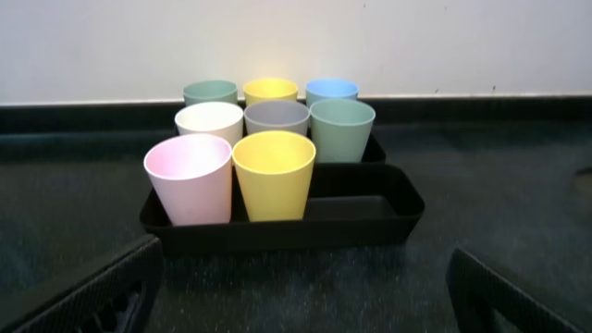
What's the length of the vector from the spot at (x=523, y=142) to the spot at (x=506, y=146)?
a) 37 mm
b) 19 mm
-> a) 37 mm
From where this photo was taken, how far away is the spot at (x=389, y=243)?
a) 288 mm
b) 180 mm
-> a) 288 mm
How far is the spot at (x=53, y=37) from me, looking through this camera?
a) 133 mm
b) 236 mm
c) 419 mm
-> c) 419 mm
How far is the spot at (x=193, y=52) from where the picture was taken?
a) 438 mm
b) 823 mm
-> a) 438 mm
